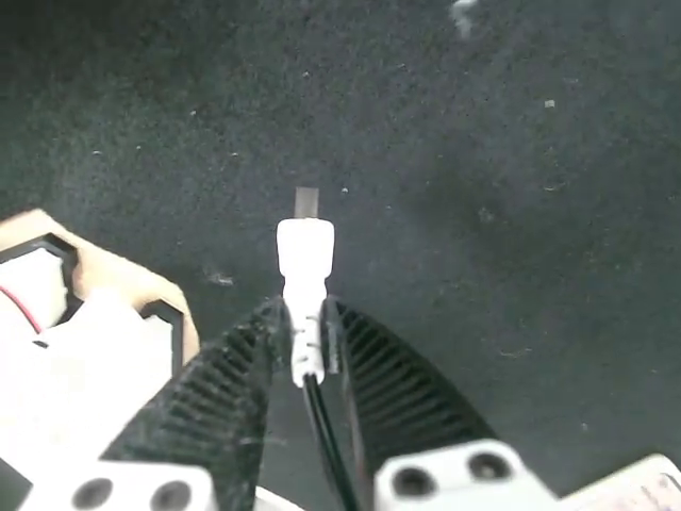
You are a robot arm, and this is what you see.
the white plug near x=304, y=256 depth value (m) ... 0.132
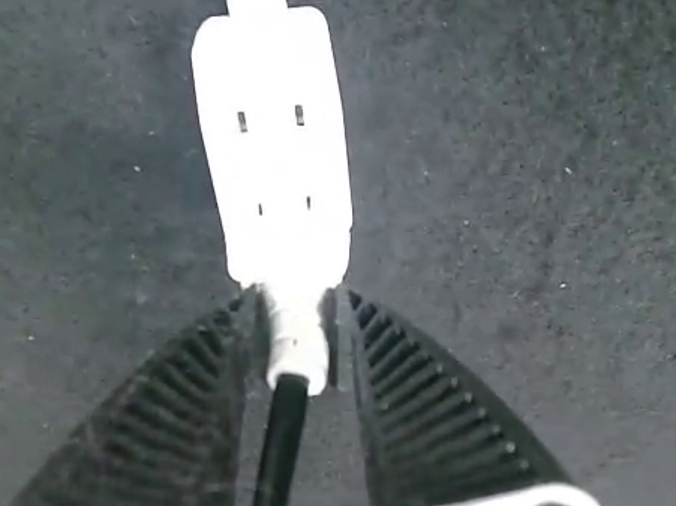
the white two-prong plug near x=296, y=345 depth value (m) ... 0.130
